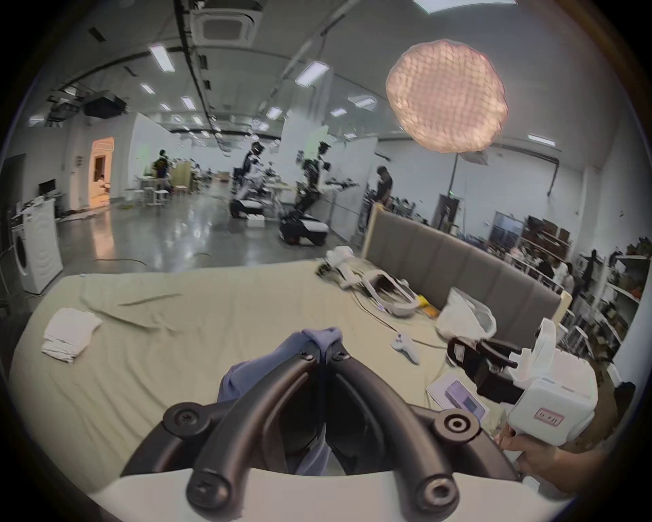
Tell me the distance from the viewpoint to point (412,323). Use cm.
around 72.5 cm

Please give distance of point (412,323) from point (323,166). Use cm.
around 222.0 cm

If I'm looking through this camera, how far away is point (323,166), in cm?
around 231.2 cm

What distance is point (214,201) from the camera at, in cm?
around 451.4 cm

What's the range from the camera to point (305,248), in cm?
around 265.6 cm

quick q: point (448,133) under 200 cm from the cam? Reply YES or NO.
YES

